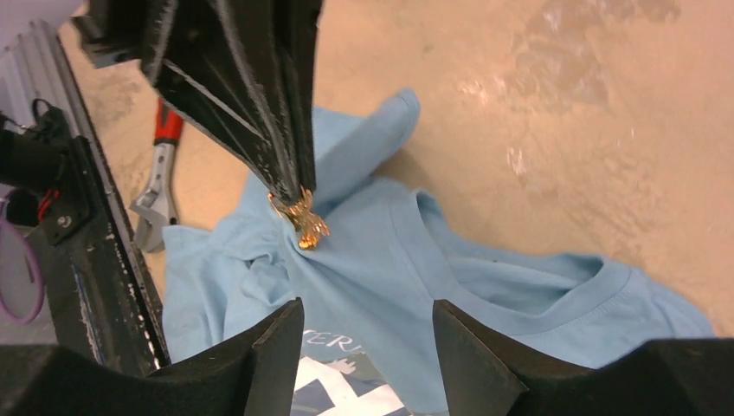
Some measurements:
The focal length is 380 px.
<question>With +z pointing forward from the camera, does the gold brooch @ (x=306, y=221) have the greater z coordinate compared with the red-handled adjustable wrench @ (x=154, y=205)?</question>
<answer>no</answer>
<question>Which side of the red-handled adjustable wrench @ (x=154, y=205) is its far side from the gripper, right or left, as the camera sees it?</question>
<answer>left</answer>
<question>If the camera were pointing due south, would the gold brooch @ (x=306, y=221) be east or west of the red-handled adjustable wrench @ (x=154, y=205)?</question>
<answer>west</answer>
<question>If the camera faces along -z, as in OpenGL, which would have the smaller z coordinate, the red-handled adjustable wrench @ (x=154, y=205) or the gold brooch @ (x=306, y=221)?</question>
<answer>the red-handled adjustable wrench</answer>
